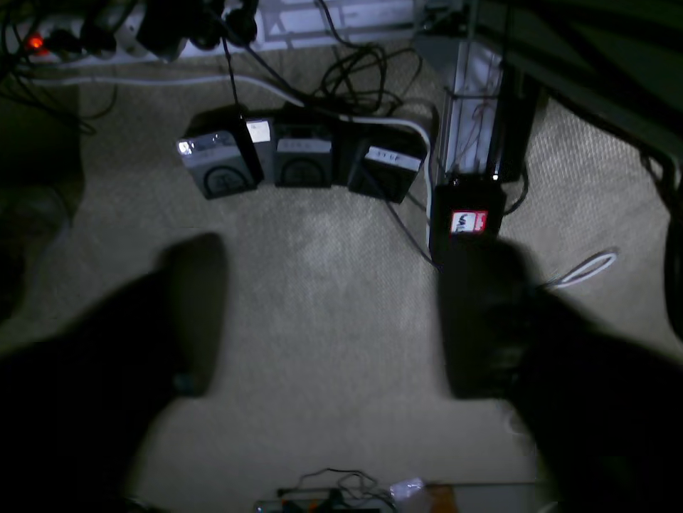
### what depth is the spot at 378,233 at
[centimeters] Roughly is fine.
68 cm

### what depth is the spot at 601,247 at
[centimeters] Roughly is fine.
72 cm

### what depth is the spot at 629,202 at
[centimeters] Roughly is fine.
66 cm

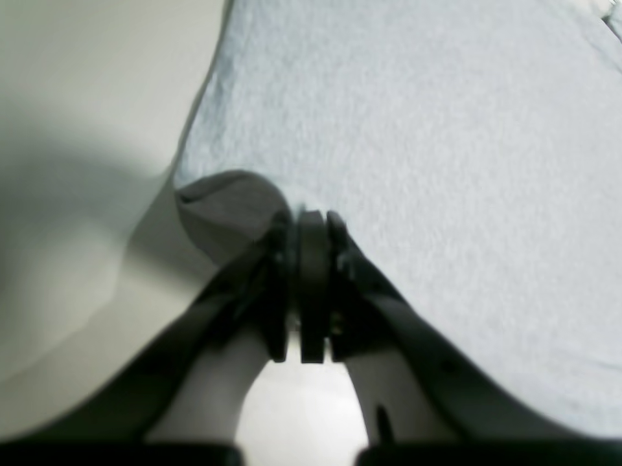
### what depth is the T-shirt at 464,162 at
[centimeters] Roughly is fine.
28 cm

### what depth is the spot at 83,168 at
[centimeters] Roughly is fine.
17 cm

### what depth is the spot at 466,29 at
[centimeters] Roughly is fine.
31 cm

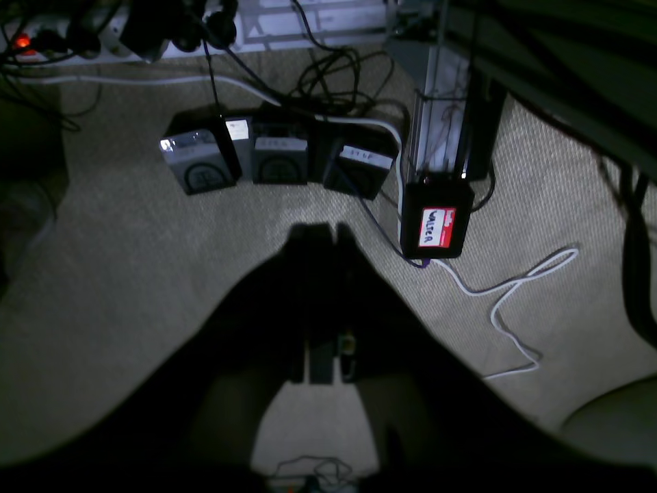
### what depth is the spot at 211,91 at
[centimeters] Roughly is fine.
53 cm

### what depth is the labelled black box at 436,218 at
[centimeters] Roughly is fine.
57 cm

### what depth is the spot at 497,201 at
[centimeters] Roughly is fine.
68 cm

